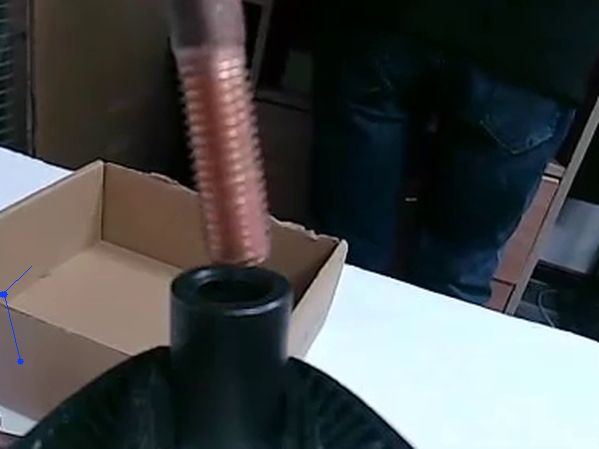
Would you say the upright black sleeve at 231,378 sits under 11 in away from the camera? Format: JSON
{"result": true}
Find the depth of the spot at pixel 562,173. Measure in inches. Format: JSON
{"result_in": 58.8}
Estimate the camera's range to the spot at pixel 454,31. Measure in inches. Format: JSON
{"result_in": 37.2}
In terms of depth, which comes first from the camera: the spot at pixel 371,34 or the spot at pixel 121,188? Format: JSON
{"result": "spot at pixel 121,188"}
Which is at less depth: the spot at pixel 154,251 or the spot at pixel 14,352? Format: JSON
{"result": "spot at pixel 14,352"}
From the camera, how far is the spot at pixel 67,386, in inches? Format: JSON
{"result_in": 12.2}
